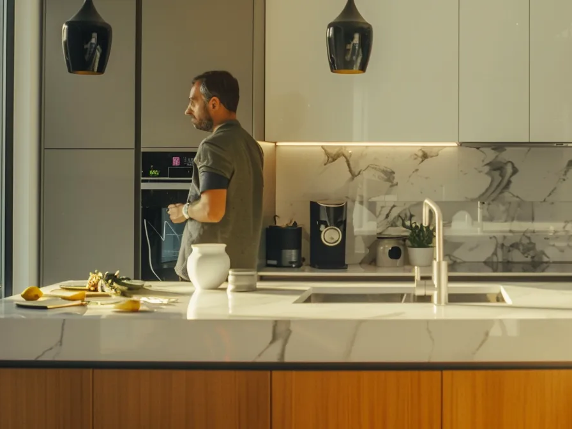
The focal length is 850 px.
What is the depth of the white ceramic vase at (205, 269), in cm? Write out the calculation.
Endpoints: (208, 243), (208, 289)
Actual span ≈ 13.1 cm
Apparent span = 289 - 243 = 46 px
Depth = focal length × actual span / apparent span = 850 × 13.1 / 46 = 242.1 cm
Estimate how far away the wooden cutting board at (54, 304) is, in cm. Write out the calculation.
Endpoints: (15, 306), (85, 301)
Actual span ≈ 17.2 cm
Apparent span = √((85 - 15)² + (306 - 301)²) = 70 px
Depth = focal length × actual span / apparent span = 850 × 17.2 / 70 = 208.9 cm
